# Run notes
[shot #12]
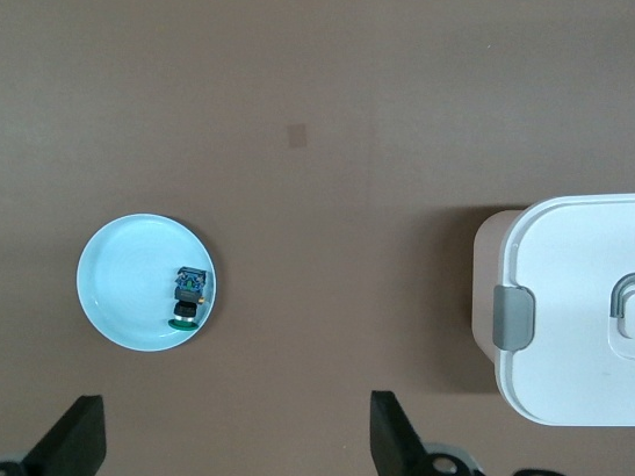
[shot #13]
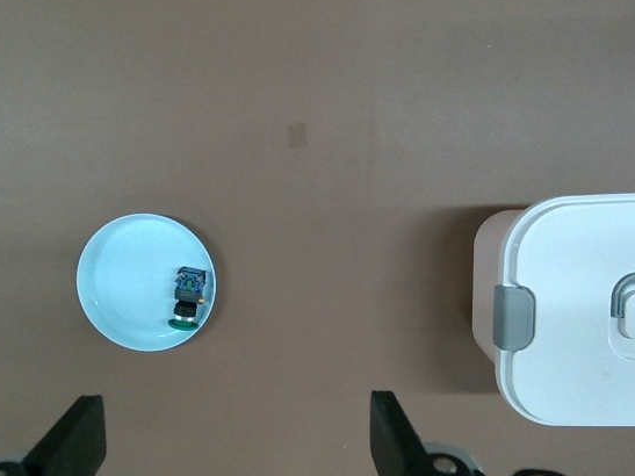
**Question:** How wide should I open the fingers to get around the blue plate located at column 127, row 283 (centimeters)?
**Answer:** 18.5 cm

